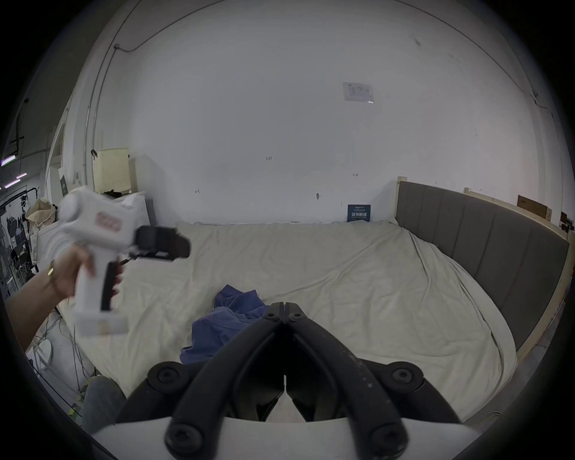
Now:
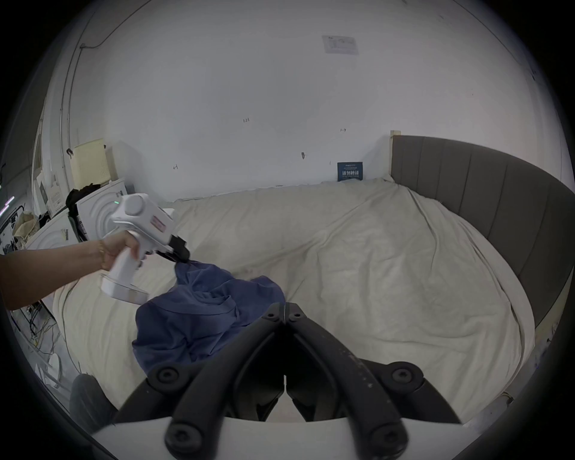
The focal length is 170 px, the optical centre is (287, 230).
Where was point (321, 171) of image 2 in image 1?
[332, 210]
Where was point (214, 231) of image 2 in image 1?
[239, 261]
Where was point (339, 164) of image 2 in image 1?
[349, 206]
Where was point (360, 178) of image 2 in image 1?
[368, 219]
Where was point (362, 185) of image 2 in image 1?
[369, 228]
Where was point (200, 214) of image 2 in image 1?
[222, 242]
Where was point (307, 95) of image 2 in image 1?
[325, 140]
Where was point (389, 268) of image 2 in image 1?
[386, 303]
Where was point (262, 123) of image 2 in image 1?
[283, 162]
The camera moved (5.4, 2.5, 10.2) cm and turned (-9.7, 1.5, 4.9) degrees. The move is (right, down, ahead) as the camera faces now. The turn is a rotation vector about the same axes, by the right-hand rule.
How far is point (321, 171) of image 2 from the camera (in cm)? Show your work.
Same point in image 1: (332, 210)
Lens distortion: small
Corrected for the turn = (332, 210) rotated by (9.7, -1.5, -4.9) degrees = (326, 176)
Disparity in x = 326 - 321 = 5 px, too small to triangulate
Estimated depth ~ 106.4 cm
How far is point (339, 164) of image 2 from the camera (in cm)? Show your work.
Same point in image 1: (349, 206)
Lens distortion: small
Corrected for the turn = (349, 206) rotated by (9.7, -1.5, -4.9) degrees = (343, 171)
Disparity in y = 171 - 164 = 7 px, too small to triangulate
Estimated depth ~ 103.3 cm
